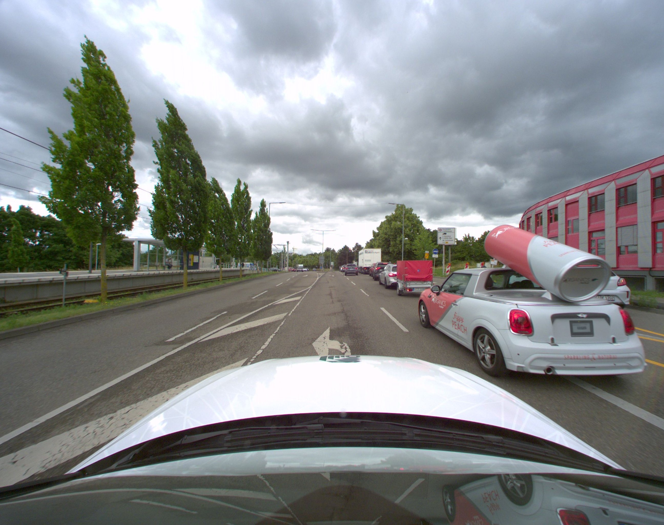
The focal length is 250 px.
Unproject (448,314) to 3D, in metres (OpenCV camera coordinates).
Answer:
(2.02, 0.96, 4.48)

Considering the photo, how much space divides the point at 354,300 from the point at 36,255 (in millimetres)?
47626

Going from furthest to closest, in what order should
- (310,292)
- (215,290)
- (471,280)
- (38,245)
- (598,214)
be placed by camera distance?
(38,245)
(598,214)
(215,290)
(310,292)
(471,280)

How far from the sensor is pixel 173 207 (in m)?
13.6

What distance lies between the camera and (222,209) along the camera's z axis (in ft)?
64.5

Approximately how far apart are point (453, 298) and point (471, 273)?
0.51 meters

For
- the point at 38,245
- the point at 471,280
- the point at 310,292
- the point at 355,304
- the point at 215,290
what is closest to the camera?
the point at 471,280

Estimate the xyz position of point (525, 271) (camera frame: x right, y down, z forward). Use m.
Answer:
(2.59, 0.14, 3.41)

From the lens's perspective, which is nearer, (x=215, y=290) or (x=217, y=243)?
(x=215, y=290)

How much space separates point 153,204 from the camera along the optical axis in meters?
14.0

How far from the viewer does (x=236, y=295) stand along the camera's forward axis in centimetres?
1191

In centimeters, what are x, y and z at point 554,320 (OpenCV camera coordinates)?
(259, 69, 296)

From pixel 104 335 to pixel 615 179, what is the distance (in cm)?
2968

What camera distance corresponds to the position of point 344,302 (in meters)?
9.45

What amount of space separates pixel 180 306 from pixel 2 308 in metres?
7.51

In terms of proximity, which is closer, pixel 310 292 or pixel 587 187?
pixel 310 292

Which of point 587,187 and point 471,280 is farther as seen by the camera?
point 587,187

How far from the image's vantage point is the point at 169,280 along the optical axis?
74.5 ft

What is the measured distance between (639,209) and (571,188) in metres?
6.73

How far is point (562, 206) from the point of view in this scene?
22.8m

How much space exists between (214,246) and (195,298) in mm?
9199

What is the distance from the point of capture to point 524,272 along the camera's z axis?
3.46 m

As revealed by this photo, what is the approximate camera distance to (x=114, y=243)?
985 centimetres
